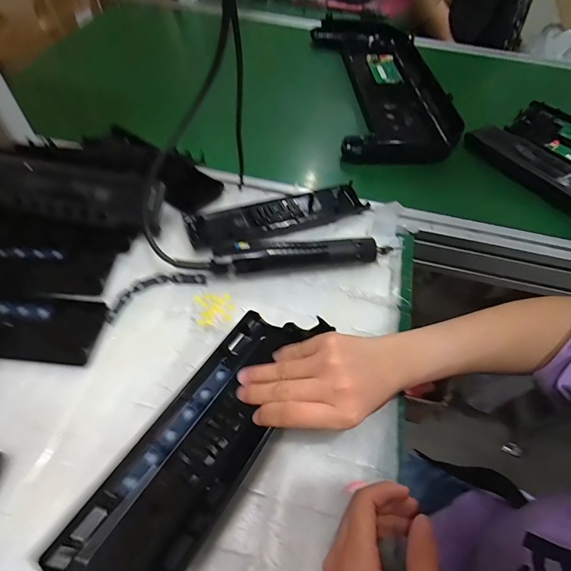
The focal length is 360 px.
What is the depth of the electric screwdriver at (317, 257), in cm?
43.4
